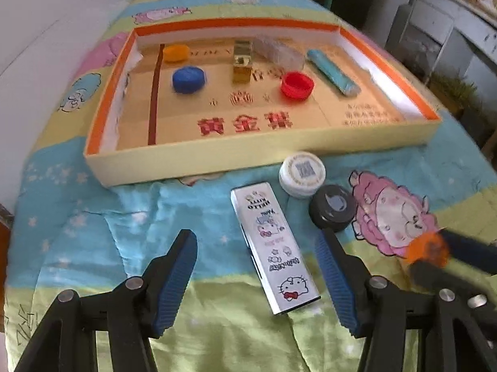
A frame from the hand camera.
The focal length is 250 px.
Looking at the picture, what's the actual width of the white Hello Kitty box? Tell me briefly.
I'd say 2.5 centimetres.
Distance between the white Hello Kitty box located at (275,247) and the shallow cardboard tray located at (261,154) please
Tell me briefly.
The distance is about 6.2 centimetres.
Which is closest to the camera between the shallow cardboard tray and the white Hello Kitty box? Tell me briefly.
The white Hello Kitty box is nearer the lens.
